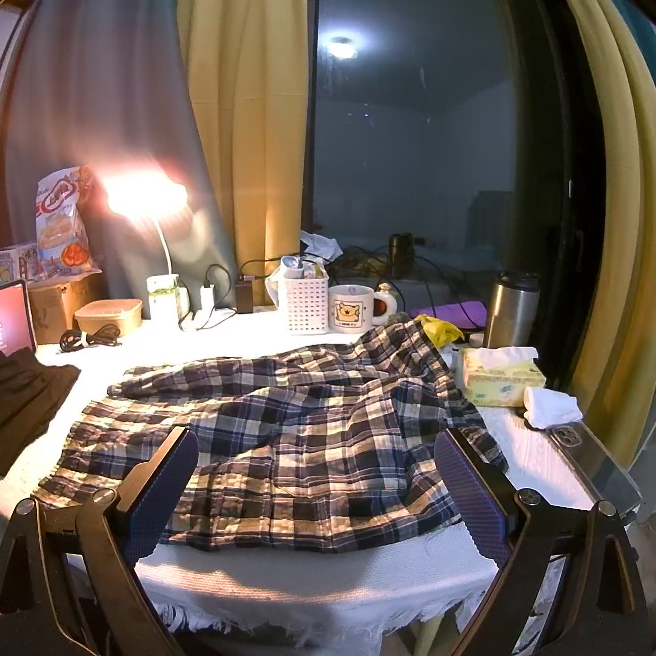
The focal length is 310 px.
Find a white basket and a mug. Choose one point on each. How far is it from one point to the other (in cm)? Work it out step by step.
White basket: pixel (301, 297), depth ≈ 58.8 cm
Mug: pixel (354, 306), depth ≈ 60.5 cm
Offset across the image ≈ 10.5 cm
Depth offset = 60.5 − 58.8 = 1.7 cm
Straight-line distance = √(offset across the image² + depth offset²) = √(10.5² + 1.7²) = 10.6 cm
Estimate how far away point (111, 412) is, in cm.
32.3
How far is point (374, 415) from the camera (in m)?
0.31
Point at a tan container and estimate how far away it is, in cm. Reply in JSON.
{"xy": [124, 313], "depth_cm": 57.6}
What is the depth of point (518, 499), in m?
0.06
